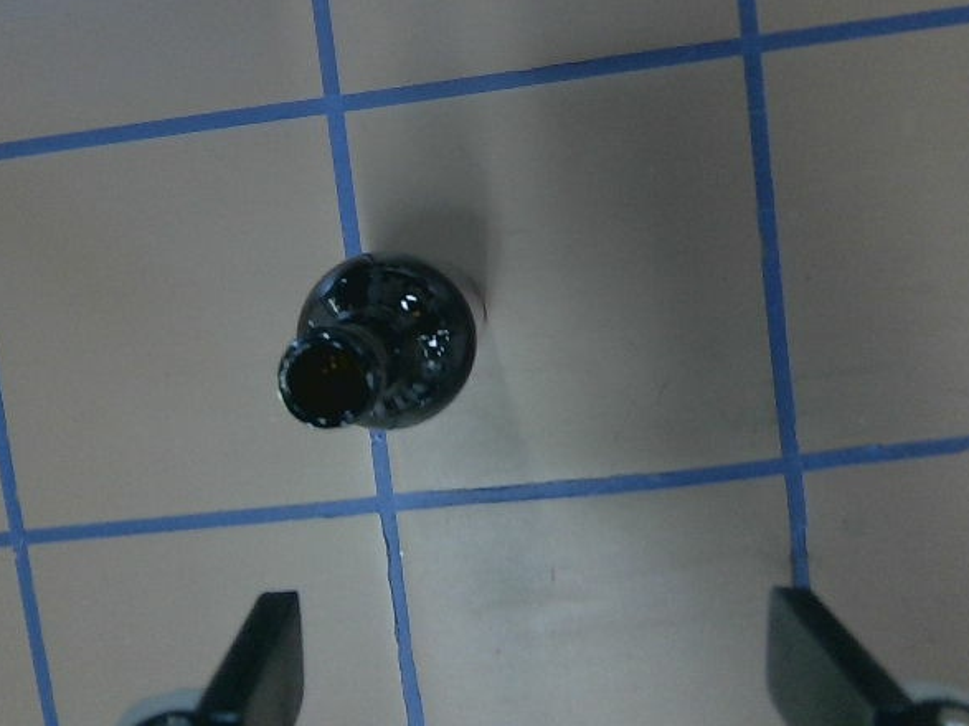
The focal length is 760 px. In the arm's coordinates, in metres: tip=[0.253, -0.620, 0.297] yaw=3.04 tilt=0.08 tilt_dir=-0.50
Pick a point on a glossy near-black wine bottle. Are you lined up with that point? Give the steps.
Glossy near-black wine bottle: pixel (378, 358)
Going straight down, the gripper lands at: (529, 392)
Error right in the image ≈ -0.043 m
Error up in the image ≈ 0.046 m
Image right, in the arm's axes = (cos(yaw), sin(yaw)) = (cos(3.04), sin(3.04)) = (-0.995, 0.101)
Image up, in the arm's axes = (-sin(yaw), cos(yaw)) = (-0.101, -0.995)
Move = error right × image right + error up × image up = -0.043 × (-0.995, 0.101) + 0.046 × (-0.101, -0.995) = (0.038, -0.050) m
New position = tip + move = (0.253, -0.620) + (0.038, -0.050) = (0.291, -0.670) m
Length of the move = √(0.038² + (-0.050)²) = 0.063 m
Lined up (within 0.02 m)? 0.063 ≥ 0.02, so no
